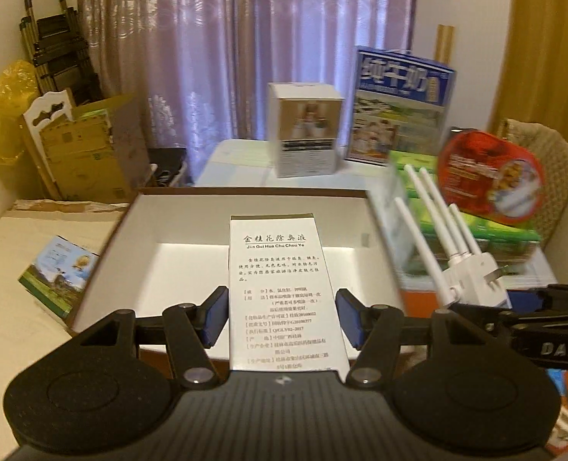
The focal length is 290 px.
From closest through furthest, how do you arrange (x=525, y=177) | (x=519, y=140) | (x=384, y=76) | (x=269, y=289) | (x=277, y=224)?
(x=269, y=289), (x=277, y=224), (x=525, y=177), (x=384, y=76), (x=519, y=140)

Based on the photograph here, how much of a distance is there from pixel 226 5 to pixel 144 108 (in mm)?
810

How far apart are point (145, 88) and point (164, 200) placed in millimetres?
1451

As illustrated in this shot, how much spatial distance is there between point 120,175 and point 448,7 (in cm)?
145.6

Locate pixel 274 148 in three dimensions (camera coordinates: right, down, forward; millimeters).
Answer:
(-21, -179, 606)

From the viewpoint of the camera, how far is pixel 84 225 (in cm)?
90.5

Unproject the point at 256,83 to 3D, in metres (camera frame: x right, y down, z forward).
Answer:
(-0.145, -0.771, 1.354)

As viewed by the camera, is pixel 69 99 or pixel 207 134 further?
pixel 207 134

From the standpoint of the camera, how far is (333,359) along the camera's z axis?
12.4 cm

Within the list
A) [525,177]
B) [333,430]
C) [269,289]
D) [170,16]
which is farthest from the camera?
[170,16]

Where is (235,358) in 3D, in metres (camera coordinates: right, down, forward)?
(-0.023, 0.060, 0.124)

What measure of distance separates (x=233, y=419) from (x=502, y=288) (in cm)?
21.2

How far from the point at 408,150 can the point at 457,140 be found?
0.282 metres

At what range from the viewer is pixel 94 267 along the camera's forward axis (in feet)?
0.927

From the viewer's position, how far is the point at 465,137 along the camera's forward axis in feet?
1.156

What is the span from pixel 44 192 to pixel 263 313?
4.883 feet

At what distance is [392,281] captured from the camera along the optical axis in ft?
0.969

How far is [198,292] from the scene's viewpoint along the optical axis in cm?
40.1

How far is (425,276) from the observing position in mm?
430

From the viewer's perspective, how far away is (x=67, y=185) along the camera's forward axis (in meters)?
0.999

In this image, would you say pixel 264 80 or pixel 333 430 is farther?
pixel 264 80

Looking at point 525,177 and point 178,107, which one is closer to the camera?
point 525,177

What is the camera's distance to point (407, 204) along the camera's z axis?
43.5 cm
